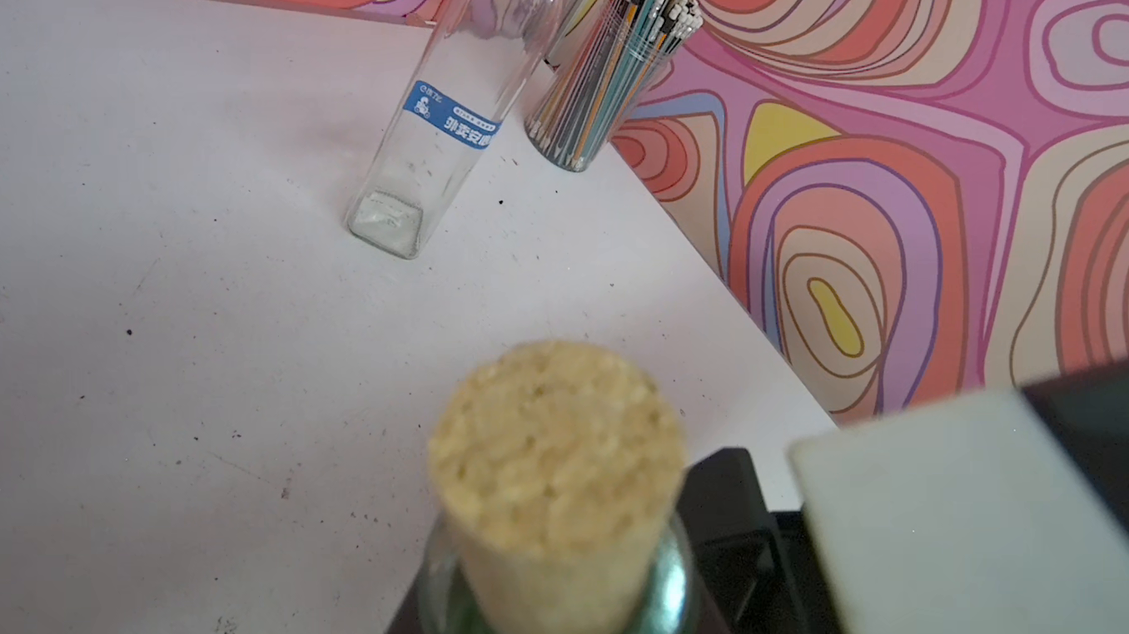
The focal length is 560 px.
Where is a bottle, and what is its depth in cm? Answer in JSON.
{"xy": [496, 31], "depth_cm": 28.7}
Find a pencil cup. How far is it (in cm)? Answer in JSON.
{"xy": [596, 90], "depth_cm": 53.9}
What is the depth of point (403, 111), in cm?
31.6
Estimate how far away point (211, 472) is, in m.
0.247
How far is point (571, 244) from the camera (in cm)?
51.5
